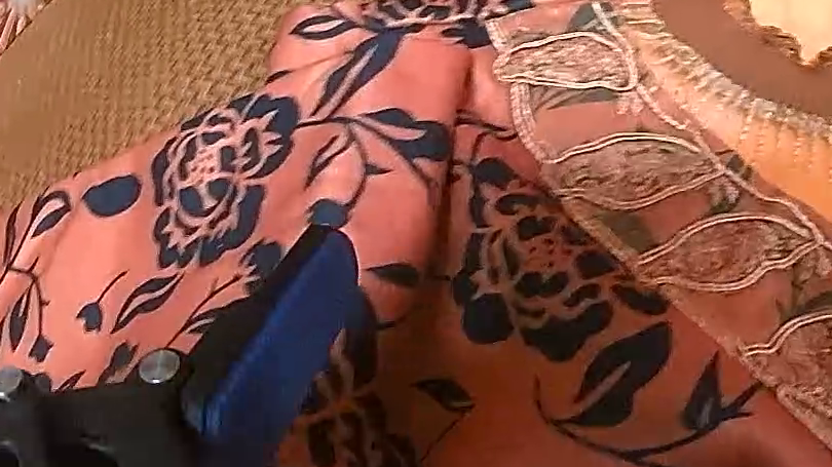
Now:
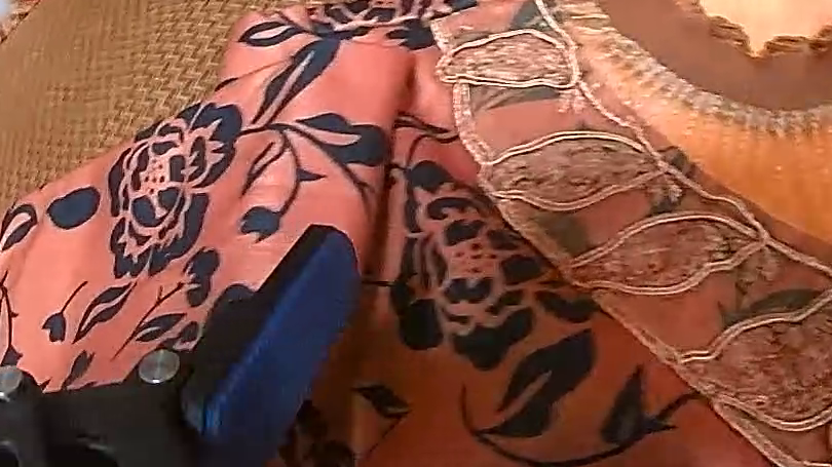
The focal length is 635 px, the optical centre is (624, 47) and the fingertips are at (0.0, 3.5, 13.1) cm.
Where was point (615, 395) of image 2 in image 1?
[693, 384]
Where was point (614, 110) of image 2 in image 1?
[671, 113]
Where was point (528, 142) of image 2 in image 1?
[589, 142]
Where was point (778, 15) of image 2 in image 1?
[827, 26]
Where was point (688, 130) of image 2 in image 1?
[744, 135]
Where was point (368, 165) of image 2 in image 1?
[433, 160]
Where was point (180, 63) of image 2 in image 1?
[224, 53]
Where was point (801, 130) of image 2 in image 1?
out of view
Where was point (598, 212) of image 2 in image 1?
[659, 212]
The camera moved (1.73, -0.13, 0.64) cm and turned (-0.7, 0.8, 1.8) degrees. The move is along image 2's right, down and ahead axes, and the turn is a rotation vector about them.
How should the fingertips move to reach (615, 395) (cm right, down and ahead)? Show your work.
Same point in image 1: (693, 384)
Lens distortion: too large to triangulate
Depth: about 12.9 cm
Right of the camera: about -0.2 cm
Down from the camera: about 7.9 cm
From the fingertips = (right, down, depth) - fingertips = (-0.2, 7.9, 12.9) - (0.0, 3.5, 13.1) = (-0.2, 4.4, -0.2) cm
Between the fingers? no
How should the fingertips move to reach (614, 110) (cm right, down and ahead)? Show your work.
Same point in image 1: (671, 113)
Lens distortion: small
Corrected for the turn = (671, 113) rotated by (0.7, -0.8, -1.8) degrees = (664, 104)
Disparity in x = 664 - 614 = 50 px
Pixels from centre = 664 - 624 = 40 px
Depth = (focal length * move right - pixels from centre * move ahead) / disparity = (635 * 1.73 - 40 * 0.64) / 50 = (1098.55 - 25.6) / 50 = 1072.95 / 50 = 21.5 cm
Right of the camera = (x - centre x) * depth / focal length = (614 - 624) * 21.5 / 635 = -0.3 cm
Down from the camera = (y - centre y) * depth / focal length = (110 - 47) * 21.5 / 635 = 2.1 cm
From the fingertips = (right, down, depth) - fingertips = (-0.3, 2.1, 21.5) - (0.0, 3.5, 13.1) = (-0.3, -1.4, 8.4) cm
Between the fingers? no
